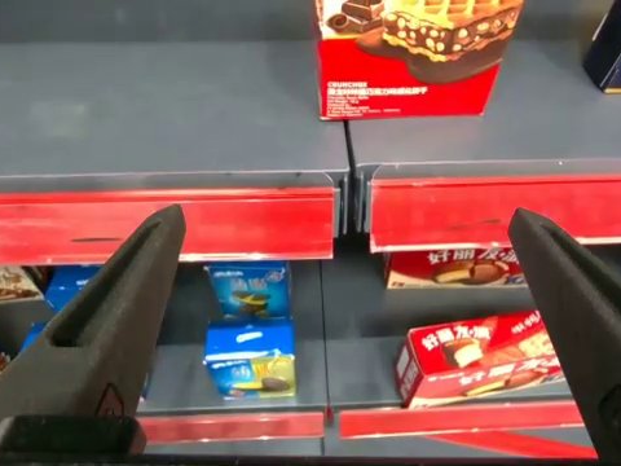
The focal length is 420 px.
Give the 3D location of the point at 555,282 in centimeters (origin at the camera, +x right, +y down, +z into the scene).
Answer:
(5.8, 1.2, 9.8)

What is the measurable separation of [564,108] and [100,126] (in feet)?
0.90

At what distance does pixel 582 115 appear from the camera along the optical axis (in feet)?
0.79

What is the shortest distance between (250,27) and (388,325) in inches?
18.06

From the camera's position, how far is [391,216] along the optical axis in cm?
22.3

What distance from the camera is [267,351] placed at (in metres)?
0.48

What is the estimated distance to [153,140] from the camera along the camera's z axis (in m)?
0.24

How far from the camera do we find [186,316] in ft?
2.09

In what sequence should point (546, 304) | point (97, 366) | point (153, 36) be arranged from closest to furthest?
point (97, 366) → point (546, 304) → point (153, 36)

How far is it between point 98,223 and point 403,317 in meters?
0.51

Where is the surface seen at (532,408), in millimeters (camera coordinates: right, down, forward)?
(298, 235, 556)

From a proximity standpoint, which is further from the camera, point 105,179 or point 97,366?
point 105,179

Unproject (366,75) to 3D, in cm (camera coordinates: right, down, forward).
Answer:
(3.0, -8.2, 22.1)

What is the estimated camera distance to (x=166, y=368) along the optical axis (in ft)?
1.94

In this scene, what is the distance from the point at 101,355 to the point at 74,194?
17.2cm

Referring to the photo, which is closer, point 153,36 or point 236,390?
point 153,36

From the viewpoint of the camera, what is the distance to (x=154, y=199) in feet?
0.72

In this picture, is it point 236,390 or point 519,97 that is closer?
point 519,97

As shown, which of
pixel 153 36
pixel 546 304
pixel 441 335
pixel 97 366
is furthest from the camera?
pixel 441 335

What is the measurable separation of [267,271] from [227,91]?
304mm

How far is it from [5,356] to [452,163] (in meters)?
0.60

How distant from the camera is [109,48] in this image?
30.9cm

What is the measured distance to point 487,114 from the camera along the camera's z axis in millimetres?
243
